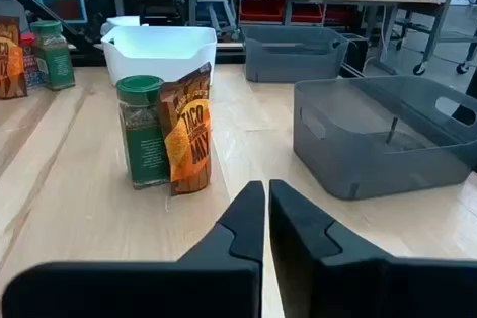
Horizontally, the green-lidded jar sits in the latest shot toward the left.
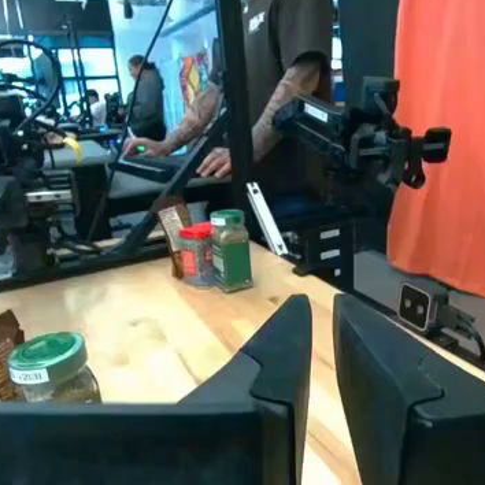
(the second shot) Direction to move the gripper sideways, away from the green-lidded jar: right.
